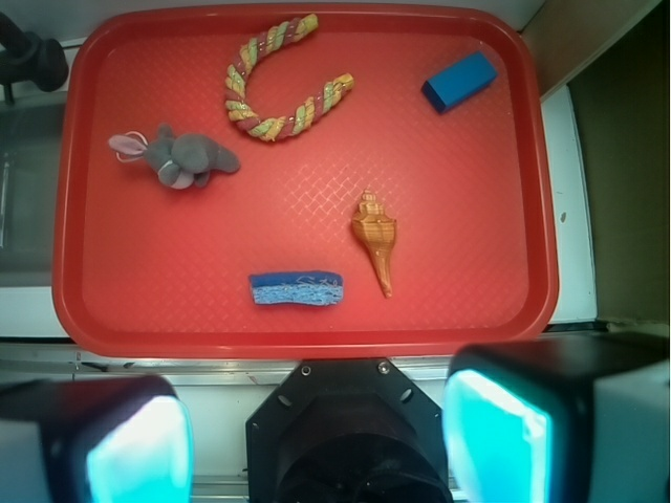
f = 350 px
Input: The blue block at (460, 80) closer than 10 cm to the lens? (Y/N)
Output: N.
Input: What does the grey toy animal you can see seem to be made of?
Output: It seems to be made of soft, plush fabric.
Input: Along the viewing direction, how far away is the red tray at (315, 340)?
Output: 27.2 cm.
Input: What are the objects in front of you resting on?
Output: They are resting on a red tray with a raised rim and a textured base.
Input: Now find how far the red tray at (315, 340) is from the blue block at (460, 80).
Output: 25.9 cm.
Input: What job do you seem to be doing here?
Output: I seem to be set up to pick up or sort the small objects spread out below my gripper, though I'm not holding any of them yet.
